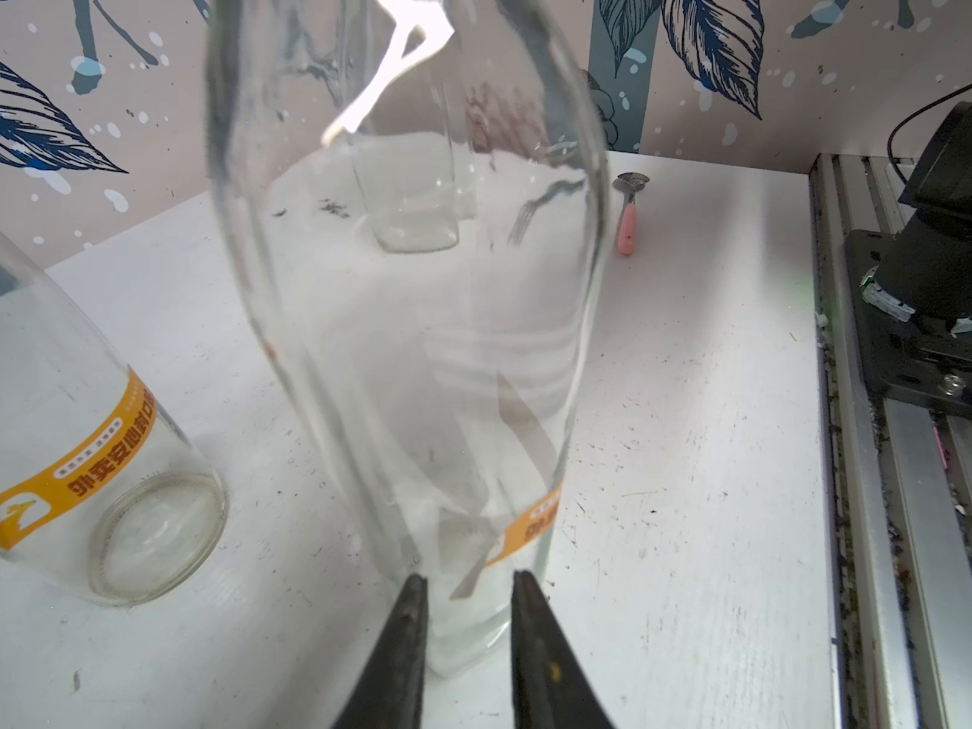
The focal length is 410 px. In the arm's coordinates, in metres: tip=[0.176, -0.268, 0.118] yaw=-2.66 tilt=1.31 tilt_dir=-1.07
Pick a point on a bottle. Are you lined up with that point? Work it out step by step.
Bottle: pixel (34, 441)
Where the gripper would land if lowered straight down: (487, 699)
Offset right in the image ~ -0.145 m
Offset up in the image ~ 0.048 m
Image right, in the arm's axes = (cos(yaw), sin(yaw)) = (cos(-2.66), sin(-2.66)) = (-0.886, -0.463)
Image up, in the arm's axes = (-sin(yaw), cos(yaw)) = (0.463, -0.886)
Move = offset right * image right + offset up * image up = -0.145 * (-0.886, -0.463) + 0.048 * (0.463, -0.886) = (0.151, 0.025) m
Target = tip + move = (0.176, -0.268) + (0.151, 0.025) = (0.327, -0.243) m
Distance to move = sqrt(0.151**2 + 0.025**2) = 0.153 m
Lined up (within 0.02 m)? 0.153 >= 0.02, so no
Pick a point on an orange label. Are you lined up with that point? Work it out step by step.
Orange label: pixel (39, 499)
Where the gripper would land if lowered straight down: (487, 699)
Offset right in the image ~ -0.151 m
Offset up in the image ~ 0.038 m
Image right, in the arm's axes = (cos(yaw), sin(yaw)) = (cos(-2.66), sin(-2.66)) = (-0.886, -0.463)
Image up, in the arm's axes = (-sin(yaw), cos(yaw)) = (0.463, -0.886)
Move = offset right * image right + offset up * image up = -0.151 * (-0.886, -0.463) + 0.038 * (0.463, -0.886) = (0.151, 0.036) m
Target = tip + move = (0.176, -0.268) + (0.151, 0.036) = (0.327, -0.232) m
Distance to move = sqrt(0.151**2 + 0.036**2) = 0.155 m
Lined up (within 0.02 m)? 0.155 >= 0.02, so no
